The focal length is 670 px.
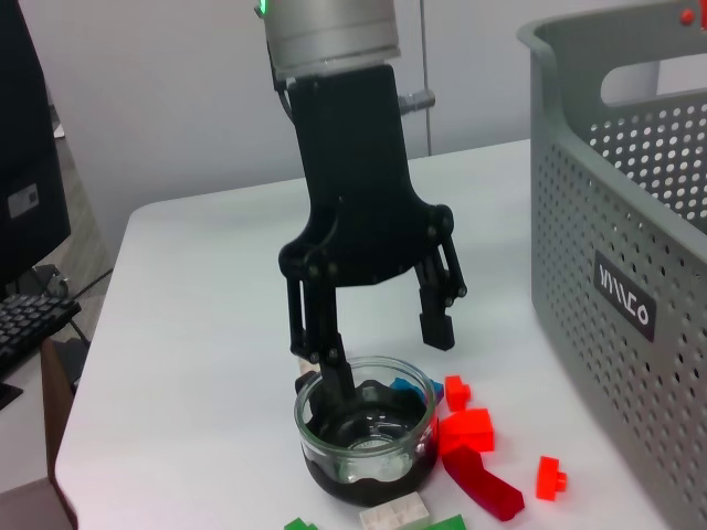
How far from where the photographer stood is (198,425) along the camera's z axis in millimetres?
426

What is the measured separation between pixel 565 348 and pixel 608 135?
0.154 m

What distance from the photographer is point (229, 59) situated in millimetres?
707

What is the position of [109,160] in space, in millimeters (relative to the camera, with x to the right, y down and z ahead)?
(-277, -119, 745)

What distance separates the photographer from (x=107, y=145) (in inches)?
29.03

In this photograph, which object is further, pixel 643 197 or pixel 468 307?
pixel 468 307

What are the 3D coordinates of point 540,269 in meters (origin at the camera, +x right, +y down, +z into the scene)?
(0.118, 0.001, 0.438)

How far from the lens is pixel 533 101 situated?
391mm

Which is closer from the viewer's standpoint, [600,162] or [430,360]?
[600,162]

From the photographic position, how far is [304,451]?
13.92 inches

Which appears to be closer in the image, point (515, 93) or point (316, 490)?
point (316, 490)

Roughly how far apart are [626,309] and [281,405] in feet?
0.727

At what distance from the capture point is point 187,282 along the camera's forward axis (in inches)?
22.87

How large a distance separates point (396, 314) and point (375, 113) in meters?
0.227

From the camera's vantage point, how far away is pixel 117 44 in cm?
68.8

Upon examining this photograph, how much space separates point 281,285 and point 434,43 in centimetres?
33.8

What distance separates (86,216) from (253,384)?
2164 millimetres

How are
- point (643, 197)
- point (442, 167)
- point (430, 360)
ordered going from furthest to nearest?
point (442, 167), point (430, 360), point (643, 197)

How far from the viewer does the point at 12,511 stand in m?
0.679

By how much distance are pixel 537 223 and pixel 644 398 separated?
14.2 cm

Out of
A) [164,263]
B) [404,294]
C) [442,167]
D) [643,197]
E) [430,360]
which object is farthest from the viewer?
[442,167]

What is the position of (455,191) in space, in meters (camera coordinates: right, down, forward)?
(0.096, -0.077, 0.671)

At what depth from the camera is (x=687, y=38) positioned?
1.437 ft
